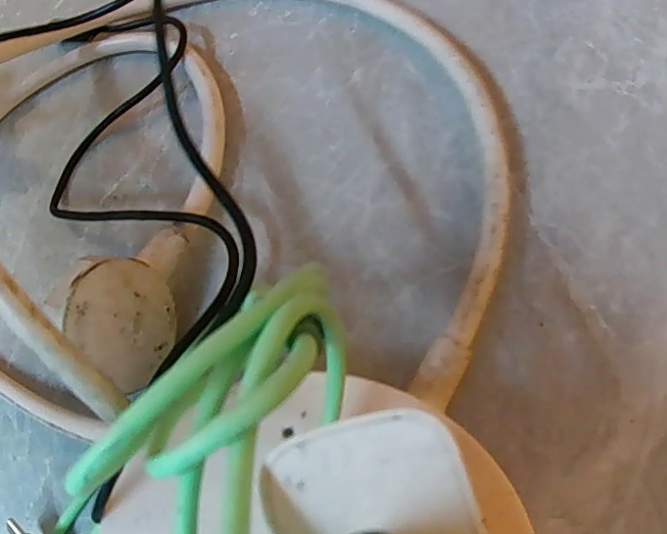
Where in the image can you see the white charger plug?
(389, 486)

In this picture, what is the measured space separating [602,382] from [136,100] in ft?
0.595

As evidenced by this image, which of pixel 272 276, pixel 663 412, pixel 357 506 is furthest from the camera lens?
pixel 272 276

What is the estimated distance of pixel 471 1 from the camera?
8.66 inches

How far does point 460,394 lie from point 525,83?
10.3 centimetres

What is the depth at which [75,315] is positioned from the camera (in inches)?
6.36

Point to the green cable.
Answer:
(200, 381)

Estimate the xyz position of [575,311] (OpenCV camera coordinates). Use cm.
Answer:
(6.7, 1.3, 17.5)

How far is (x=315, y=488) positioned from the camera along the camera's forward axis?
0.081 metres

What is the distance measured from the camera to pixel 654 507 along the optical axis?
0.496 ft

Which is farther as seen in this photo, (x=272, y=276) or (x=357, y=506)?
(x=272, y=276)

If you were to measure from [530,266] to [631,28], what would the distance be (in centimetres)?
10.1

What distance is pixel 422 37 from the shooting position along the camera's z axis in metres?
0.215

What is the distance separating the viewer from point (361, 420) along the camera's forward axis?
0.084m

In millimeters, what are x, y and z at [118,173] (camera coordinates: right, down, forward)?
(-75, -31, 216)

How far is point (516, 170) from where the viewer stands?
0.193 metres

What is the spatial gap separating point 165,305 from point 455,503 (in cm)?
12.1

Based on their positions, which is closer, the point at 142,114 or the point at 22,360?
the point at 22,360

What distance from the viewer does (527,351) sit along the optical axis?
173 mm
